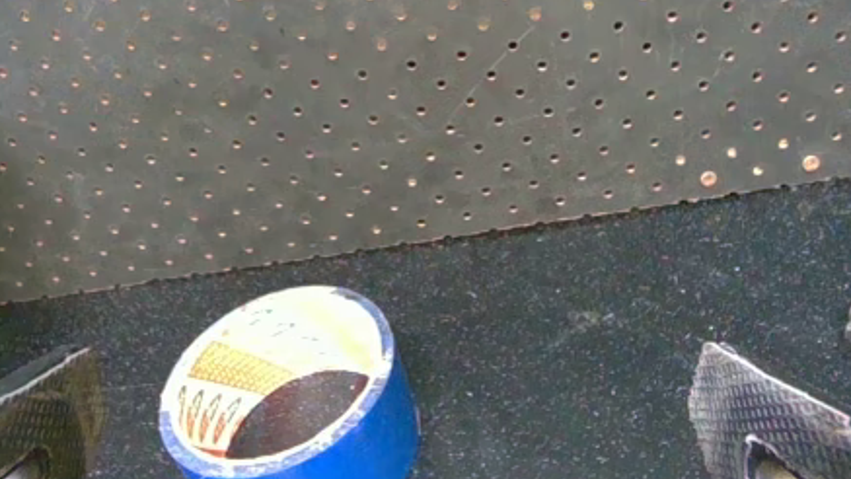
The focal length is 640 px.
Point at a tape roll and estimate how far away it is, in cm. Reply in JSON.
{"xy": [287, 405], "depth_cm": 28.9}
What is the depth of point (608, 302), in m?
0.30
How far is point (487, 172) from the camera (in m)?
0.34
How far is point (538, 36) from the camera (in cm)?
31.0
